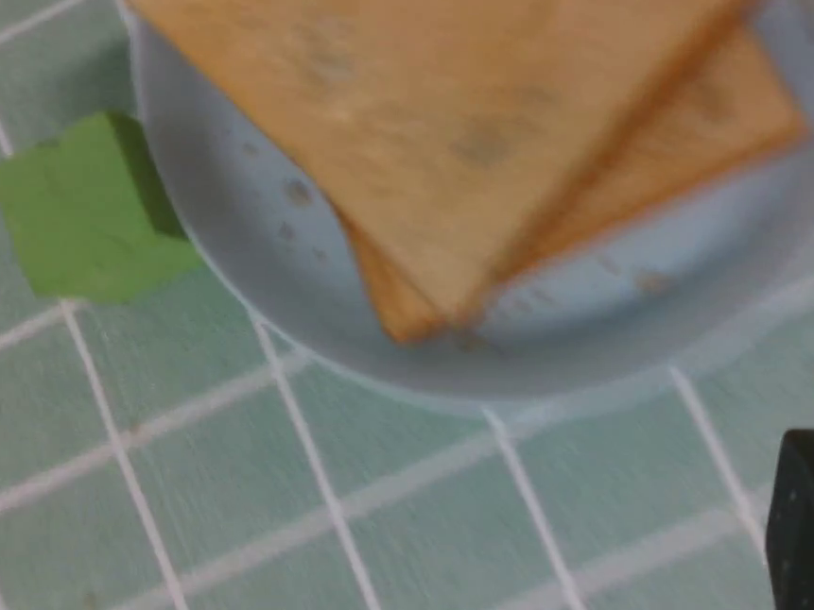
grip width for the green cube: 0.040 m
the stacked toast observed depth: 0.198 m
